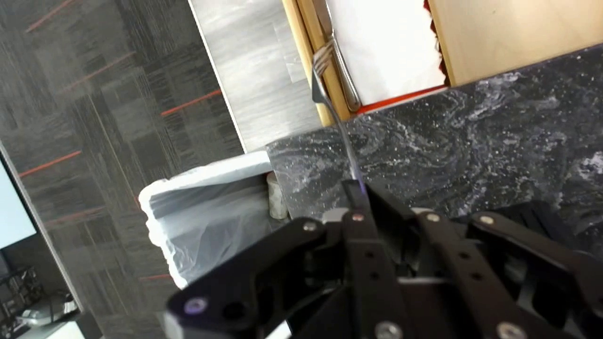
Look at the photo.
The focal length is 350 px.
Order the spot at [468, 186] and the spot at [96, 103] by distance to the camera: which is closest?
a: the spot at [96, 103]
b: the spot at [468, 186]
b

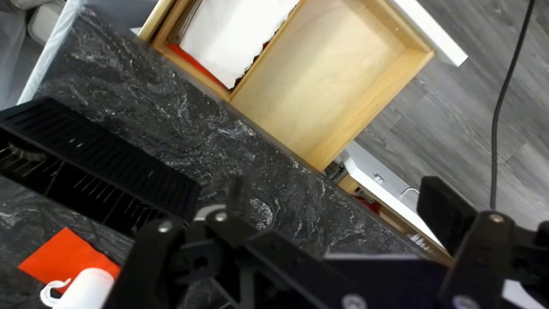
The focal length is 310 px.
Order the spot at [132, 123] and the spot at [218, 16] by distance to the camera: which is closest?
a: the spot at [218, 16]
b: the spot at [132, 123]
b

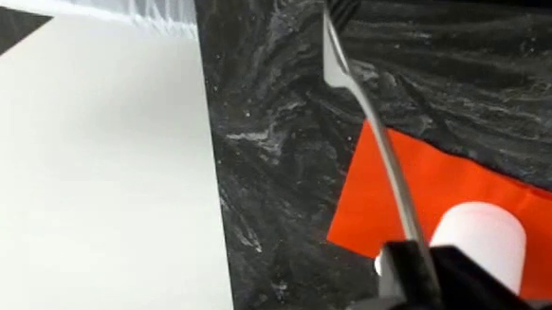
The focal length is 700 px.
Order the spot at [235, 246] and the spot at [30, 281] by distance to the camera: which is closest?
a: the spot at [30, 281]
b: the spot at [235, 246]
b

